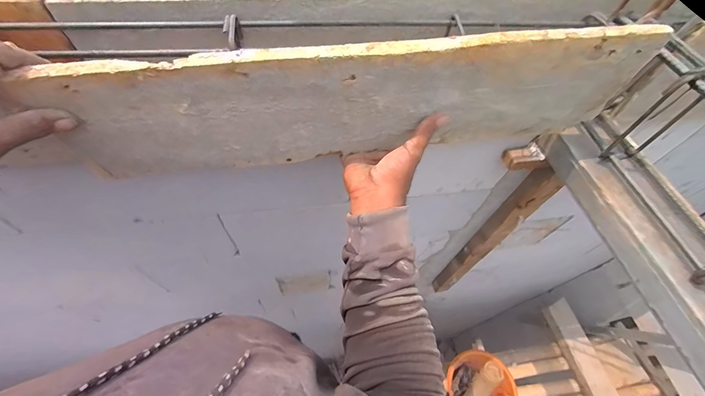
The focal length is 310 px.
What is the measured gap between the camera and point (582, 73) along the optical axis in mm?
386

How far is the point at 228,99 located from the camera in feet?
1.072

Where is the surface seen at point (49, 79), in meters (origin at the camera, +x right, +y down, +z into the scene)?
(-0.269, -0.105, 0.276)

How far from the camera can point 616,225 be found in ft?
1.446

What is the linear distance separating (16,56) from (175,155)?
0.155m

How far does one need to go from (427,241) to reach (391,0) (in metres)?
0.654

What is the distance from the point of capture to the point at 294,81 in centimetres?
31.9

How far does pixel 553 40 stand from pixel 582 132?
0.245m

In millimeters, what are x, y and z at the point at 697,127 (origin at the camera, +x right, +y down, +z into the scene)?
(690, -142, 624)

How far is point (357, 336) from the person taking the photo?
0.366 metres

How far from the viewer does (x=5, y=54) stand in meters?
0.263

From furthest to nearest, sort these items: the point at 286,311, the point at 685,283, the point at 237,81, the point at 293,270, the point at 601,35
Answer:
the point at 286,311 → the point at 293,270 → the point at 685,283 → the point at 601,35 → the point at 237,81

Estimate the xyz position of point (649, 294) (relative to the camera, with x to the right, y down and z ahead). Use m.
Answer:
(0.389, 0.126, 0.407)

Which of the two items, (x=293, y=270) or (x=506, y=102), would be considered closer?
(x=506, y=102)

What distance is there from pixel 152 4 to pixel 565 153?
2.027ft

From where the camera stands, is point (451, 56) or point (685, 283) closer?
point (451, 56)

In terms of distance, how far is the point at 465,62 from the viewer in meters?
0.339

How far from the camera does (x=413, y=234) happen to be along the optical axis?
84.2 cm

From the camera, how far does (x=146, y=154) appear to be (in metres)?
0.380

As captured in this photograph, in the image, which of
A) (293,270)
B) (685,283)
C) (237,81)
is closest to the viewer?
(237,81)

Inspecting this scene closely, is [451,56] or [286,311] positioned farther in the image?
[286,311]

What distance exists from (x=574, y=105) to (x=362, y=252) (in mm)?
365
